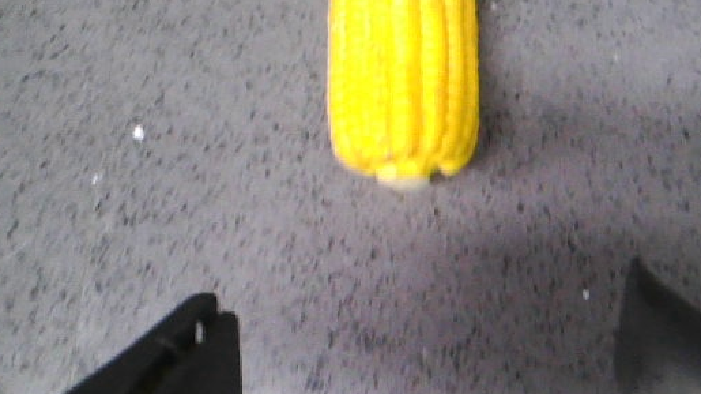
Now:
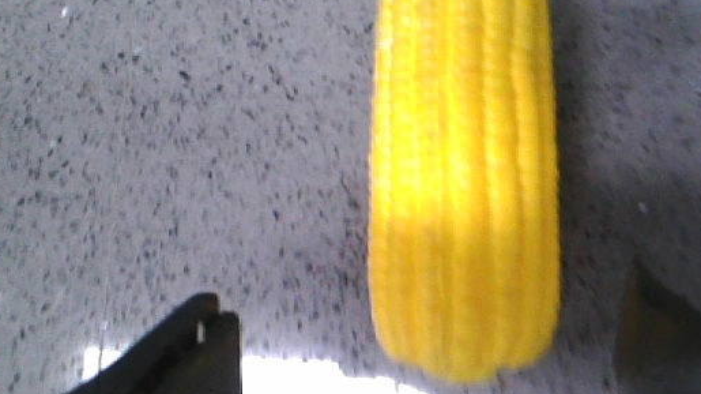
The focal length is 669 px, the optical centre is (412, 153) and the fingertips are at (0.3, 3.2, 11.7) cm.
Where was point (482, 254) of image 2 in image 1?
[417, 62]
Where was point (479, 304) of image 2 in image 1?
[415, 98]
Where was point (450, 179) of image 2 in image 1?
[392, 9]
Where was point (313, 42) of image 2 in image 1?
out of view
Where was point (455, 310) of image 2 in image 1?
[396, 102]
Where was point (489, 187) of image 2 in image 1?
[421, 16]
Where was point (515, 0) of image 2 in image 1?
out of view
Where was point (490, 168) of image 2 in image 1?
[422, 2]
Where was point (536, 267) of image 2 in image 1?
[460, 78]
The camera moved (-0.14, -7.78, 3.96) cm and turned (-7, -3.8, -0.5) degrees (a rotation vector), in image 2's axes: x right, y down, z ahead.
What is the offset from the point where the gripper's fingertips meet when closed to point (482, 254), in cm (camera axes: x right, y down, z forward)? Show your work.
In image 1: (417, 62)
Lens distortion: small
With the camera's turn undone = (417, 62) rotated by (7, 3.8, 0.5) degrees = (463, -23)
Parallax in y = -23 - 254 = -277 px
Pixels from centre = -23 - 153 = -176 px
Depth = (focal length × move down - pixels from centre × move ahead) / parallax = (669 × (-7.78) - (-176) × 3.96) / (-277) = (-5204.82 - (-696.96)) / (-277) = -4507.86 / (-277) = 16.3 cm
Right of the camera = (x - centre x) × depth / focal length = (482 - 412) × 16.3 / 669 = 1.7 cm
Down from the camera = (y - centre y) × depth / focal length = (254 - 153) × 16.3 / 669 = 2.5 cm
From the fingertips = (right, down, depth) - fingertips = (1.7, 2.5, 16.3) - (0.3, 3.2, 11.7) = (1.4, -0.7, 4.6) cm
Would the fingertips close on that exact spot? no
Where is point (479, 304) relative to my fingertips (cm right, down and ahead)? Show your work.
In image 1: (415, 98)
Lens distortion: small
With the camera's turn undone = (415, 98) rotated by (7, 3.8, 0.5) degrees = (461, 14)
Parallax in y = 14 - 304 = -290 px
Pixels from centre = 14 - 153 = -139 px
Depth = (focal length × move down - pixels from centre × move ahead) / parallax = (669 × (-7.78) - (-139) × 3.96) / (-290) = (-5204.82 - (-550.44)) / (-290) = -4654.38 / (-290) = 16.0 cm
Right of the camera = (x - centre x) × depth / focal length = (479 - 412) × 16.0 / 669 = 1.6 cm
Down from the camera = (y - centre y) × depth / focal length = (304 - 153) × 16.0 / 669 = 3.6 cm
From the fingertips = (right, down, depth) - fingertips = (1.6, 3.6, 16.0) - (0.3, 3.2, 11.7) = (1.3, 0.4, 4.3) cm
Would the fingertips close on that exact spot? no
